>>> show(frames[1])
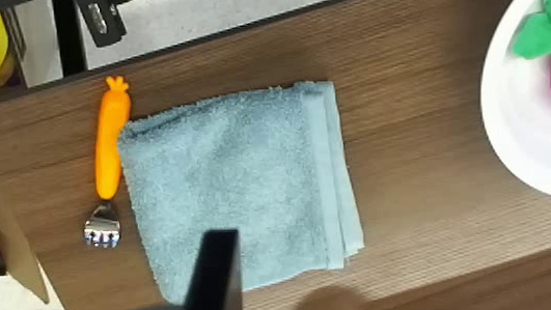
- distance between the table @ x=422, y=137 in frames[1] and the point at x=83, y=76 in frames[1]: 0.26 m
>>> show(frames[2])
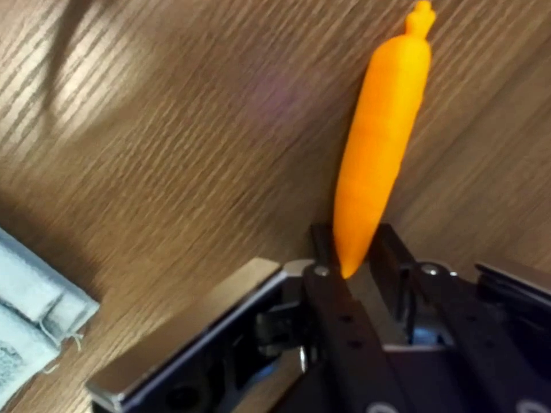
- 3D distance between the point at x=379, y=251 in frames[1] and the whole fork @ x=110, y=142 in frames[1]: 0.25 m
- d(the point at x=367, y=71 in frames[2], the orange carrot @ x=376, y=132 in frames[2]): 0.03 m
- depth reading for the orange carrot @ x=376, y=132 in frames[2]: 0.15 m
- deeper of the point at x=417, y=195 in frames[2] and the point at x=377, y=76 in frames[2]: the point at x=417, y=195 in frames[2]
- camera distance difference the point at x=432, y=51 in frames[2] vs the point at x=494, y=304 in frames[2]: 0.05 m
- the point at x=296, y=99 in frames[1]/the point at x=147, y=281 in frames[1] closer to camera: the point at x=296, y=99 in frames[1]
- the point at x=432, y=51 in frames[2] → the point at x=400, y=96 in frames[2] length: 0.03 m
